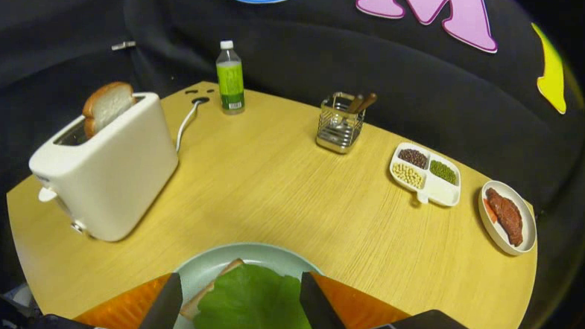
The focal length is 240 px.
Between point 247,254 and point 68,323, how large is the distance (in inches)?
9.02

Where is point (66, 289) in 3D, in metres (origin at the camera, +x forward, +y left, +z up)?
(0.183, 0.307, -0.201)

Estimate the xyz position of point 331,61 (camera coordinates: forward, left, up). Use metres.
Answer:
(0.599, -0.115, 0.316)

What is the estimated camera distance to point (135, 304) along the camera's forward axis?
81mm

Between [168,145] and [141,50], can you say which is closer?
[168,145]

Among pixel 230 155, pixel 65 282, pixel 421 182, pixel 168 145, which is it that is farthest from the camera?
pixel 230 155

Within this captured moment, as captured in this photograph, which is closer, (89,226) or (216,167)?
(89,226)

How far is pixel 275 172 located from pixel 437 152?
0.434 m

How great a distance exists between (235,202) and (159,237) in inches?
5.31

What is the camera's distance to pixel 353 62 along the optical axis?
571 mm

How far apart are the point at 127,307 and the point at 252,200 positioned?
0.987 feet

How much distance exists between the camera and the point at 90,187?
0.212 m

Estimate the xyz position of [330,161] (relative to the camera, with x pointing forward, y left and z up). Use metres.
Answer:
(0.478, -0.075, 0.008)

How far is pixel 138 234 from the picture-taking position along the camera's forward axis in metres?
0.293

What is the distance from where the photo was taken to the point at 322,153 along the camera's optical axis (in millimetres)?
496

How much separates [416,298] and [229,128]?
53.8 cm

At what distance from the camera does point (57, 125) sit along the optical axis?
2.068 ft

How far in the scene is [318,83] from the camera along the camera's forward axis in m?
0.660

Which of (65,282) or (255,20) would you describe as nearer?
(65,282)

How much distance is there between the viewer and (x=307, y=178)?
1.415ft

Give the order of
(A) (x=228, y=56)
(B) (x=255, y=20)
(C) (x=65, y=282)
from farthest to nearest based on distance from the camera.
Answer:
(B) (x=255, y=20) → (A) (x=228, y=56) → (C) (x=65, y=282)

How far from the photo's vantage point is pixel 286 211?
0.364 meters

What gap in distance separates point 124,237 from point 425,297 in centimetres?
43.9
